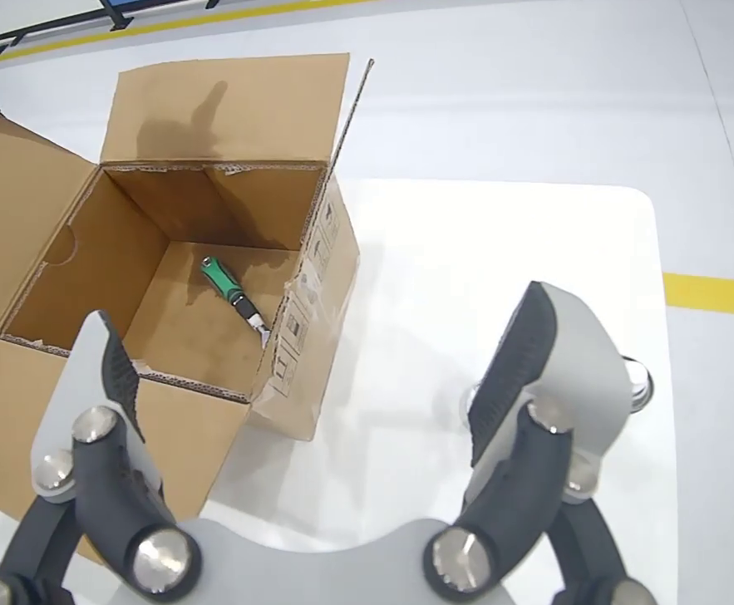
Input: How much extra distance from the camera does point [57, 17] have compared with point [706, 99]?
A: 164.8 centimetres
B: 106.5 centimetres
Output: B
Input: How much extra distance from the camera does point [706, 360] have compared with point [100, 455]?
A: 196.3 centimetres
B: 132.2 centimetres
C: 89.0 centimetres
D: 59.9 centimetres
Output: C
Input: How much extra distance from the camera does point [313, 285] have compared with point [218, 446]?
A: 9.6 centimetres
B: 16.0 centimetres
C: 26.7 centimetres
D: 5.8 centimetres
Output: A
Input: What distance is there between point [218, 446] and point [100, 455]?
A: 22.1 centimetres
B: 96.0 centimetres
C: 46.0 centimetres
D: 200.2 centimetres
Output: A
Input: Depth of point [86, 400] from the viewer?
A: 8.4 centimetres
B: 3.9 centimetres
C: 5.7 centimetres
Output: A
